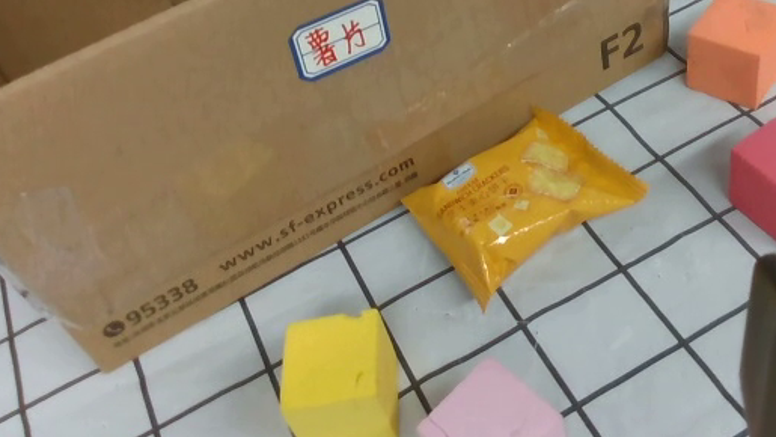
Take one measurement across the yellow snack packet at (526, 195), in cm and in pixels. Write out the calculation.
Physical size: about 7.8 cm
Opposite edges: (444, 253), (594, 149)
Apparent size = sqrt((594 - 444)^2 + (253 - 149)^2) = 183 px
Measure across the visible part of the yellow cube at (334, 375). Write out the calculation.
Physical size: about 4.4 cm
Opposite edges: (282, 375), (397, 375)
Apparent size = 397 - 282 = 115 px
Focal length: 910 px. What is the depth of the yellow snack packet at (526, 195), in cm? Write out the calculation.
Distance = focal length * physical size / apparent size = 910 * 7.8 / 183 = 38.8 cm
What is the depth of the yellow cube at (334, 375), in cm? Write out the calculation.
Distance = focal length * physical size / apparent size = 910 * 4.4 / 115 = 34.8 cm
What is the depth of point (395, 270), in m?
0.39
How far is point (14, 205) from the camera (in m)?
0.30
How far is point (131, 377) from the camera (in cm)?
37.4
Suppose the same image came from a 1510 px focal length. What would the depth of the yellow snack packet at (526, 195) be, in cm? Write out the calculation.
Distance = focal length * physical size / apparent size = 1510 * 7.8 / 183 = 64.4 cm
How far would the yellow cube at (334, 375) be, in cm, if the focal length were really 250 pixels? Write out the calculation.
Distance = focal length * physical size / apparent size = 250 * 4.4 / 115 = 9.6 cm
